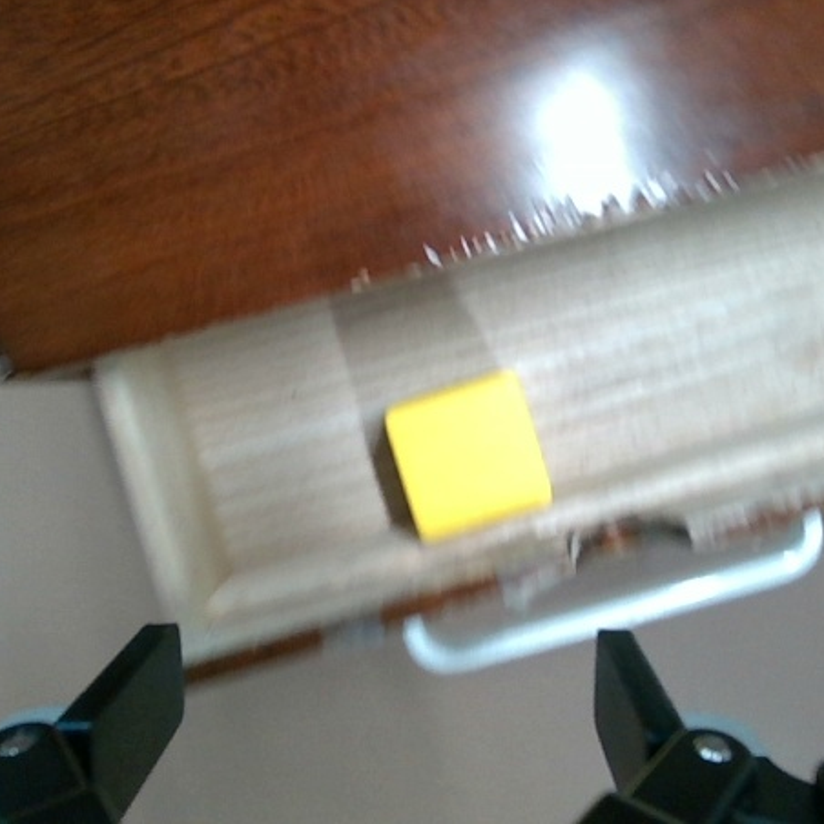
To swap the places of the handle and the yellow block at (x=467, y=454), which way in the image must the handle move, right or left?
left
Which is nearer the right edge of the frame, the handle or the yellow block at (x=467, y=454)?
the handle
